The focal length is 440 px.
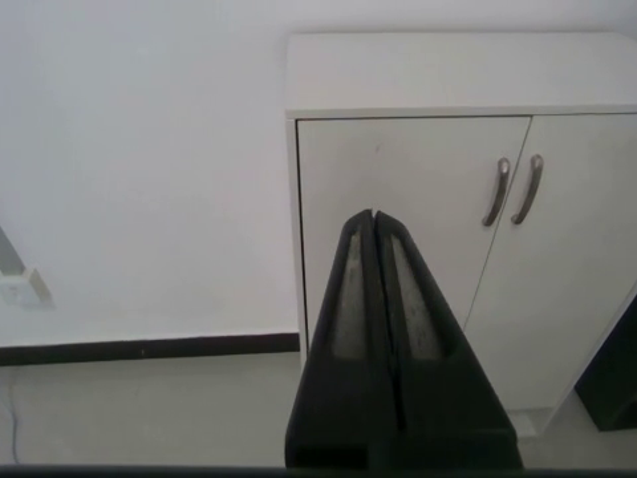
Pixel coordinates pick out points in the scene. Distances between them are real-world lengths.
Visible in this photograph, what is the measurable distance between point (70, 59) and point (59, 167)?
0.21 metres

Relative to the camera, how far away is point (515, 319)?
72.9 centimetres

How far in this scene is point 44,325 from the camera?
1.11m

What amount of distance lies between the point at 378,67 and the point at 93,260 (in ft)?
2.49

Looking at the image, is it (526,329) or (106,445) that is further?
(106,445)

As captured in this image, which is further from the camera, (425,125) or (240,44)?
(240,44)

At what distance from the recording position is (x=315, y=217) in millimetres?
548

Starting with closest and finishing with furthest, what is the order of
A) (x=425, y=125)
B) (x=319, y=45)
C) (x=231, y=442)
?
(x=425, y=125), (x=319, y=45), (x=231, y=442)

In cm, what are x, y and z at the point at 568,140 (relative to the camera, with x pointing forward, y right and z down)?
(51.1, 30.1, -11.9)

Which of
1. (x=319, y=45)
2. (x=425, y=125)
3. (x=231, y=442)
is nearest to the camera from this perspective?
(x=425, y=125)

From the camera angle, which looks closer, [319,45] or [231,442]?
[319,45]

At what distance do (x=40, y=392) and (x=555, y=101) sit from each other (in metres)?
1.30

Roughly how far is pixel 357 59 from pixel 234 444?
897 millimetres

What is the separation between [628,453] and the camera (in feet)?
3.38

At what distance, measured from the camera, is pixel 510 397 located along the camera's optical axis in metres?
0.90

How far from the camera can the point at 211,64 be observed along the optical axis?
736mm

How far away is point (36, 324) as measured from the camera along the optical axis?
110.8 centimetres

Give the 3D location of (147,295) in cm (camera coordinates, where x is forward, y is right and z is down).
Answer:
(106.4, -40.7, 13.5)

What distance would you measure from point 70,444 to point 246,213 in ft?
2.33

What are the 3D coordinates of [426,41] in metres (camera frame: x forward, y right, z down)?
(0.666, 0.167, -0.303)

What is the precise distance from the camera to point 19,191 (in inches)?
34.25

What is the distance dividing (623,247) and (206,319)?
91.2 centimetres

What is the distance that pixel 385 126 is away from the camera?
18.89 inches
